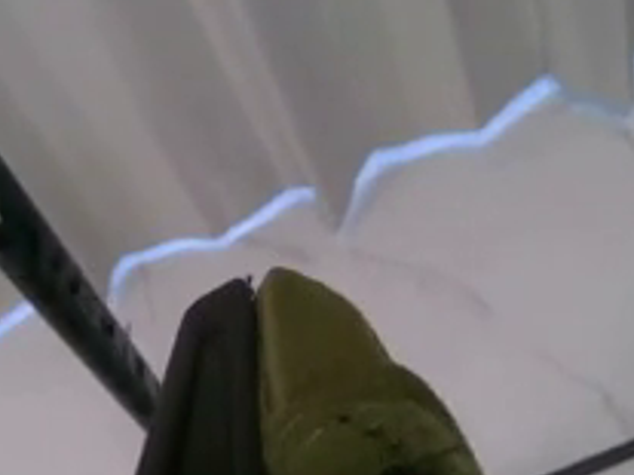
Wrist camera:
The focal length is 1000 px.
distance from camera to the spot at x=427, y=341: 1.32 meters.
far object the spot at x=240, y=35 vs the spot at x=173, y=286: The spot at x=173, y=286.
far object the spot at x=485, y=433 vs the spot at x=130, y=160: The spot at x=130, y=160.
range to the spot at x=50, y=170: 1.36 meters.
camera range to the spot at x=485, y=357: 1.29 meters.
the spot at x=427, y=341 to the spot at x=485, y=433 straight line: 0.16 meters.
